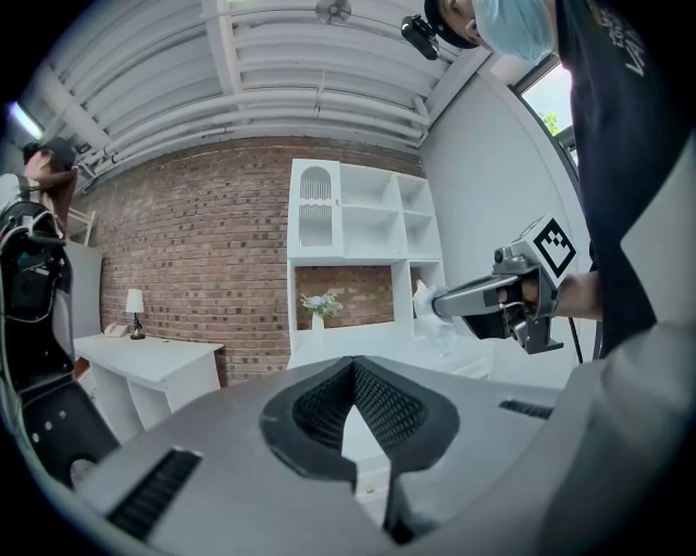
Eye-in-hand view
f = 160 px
Question: Who is nearer to the camera, the desk @ (x=375, y=345) or the bag @ (x=426, y=302)?
Answer: Closer: the bag

Question: The spot at pixel (x=308, y=293) is how far from the camera?
Answer: About 115.6 cm from the camera.

Question: Taking 40 cm as the threshold, is the spot at pixel (x=293, y=251) beyond it from the camera?
Answer: Yes.

Question: Guess how far the spot at pixel (x=239, y=141) is from the lens.
Answer: Roughly 114.6 cm.

Question: I'm wondering how far the spot at pixel (x=291, y=266) is from the bag @ (x=426, y=302).
Answer: About 84.6 cm apart.

Question: Which of the spot at pixel (x=260, y=326) or the spot at pixel (x=293, y=326) is the shorter distance from the camera?
Answer: Looks like the spot at pixel (x=293, y=326).

Question: Give the depth of the spot at pixel (x=291, y=266) relative to the camera.
Answer: About 92.0 cm.

Question: The spot at pixel (x=464, y=298) — depth?
Answer: Around 17.8 cm.

